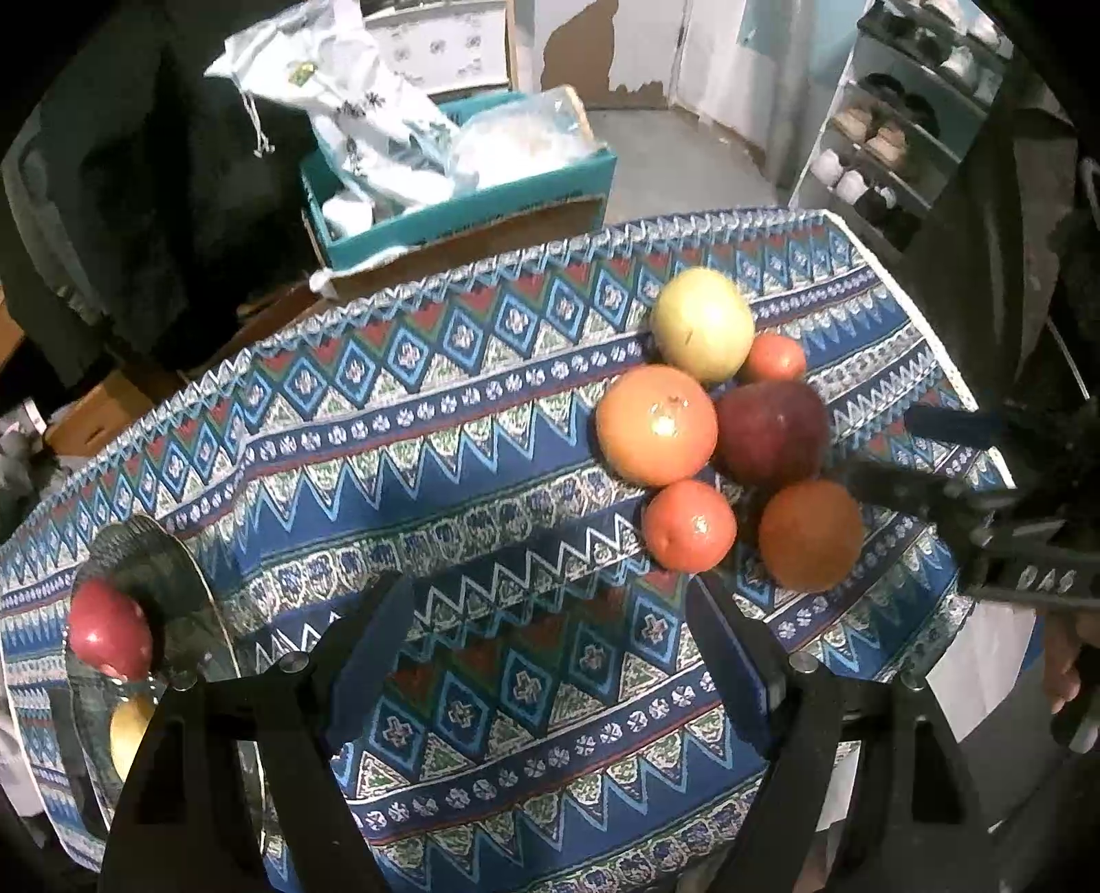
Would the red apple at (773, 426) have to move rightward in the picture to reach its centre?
no

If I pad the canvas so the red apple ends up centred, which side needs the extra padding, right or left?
right

